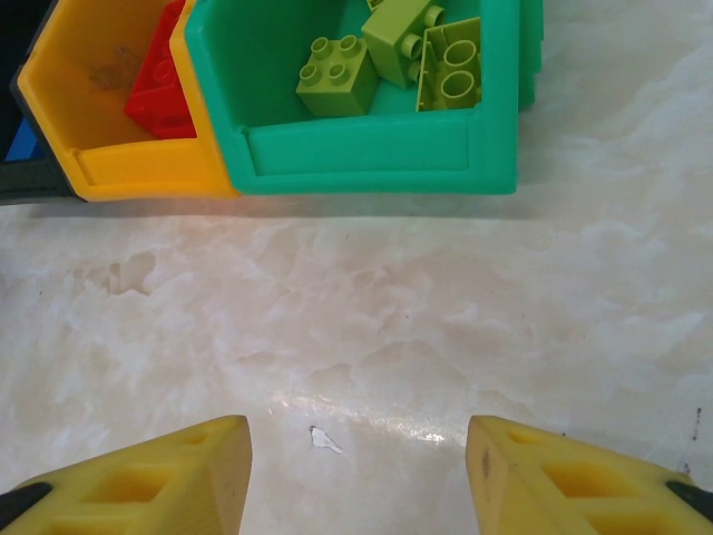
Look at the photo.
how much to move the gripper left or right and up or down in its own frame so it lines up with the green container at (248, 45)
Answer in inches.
1.8 left, 3.1 up
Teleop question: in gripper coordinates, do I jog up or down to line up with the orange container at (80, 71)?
up
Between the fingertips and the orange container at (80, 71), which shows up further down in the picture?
The fingertips
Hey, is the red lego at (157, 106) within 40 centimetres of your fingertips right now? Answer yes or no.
Yes
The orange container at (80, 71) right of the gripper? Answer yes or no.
No
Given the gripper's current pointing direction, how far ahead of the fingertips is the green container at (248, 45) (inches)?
5.4
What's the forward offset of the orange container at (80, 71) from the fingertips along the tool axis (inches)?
7.8
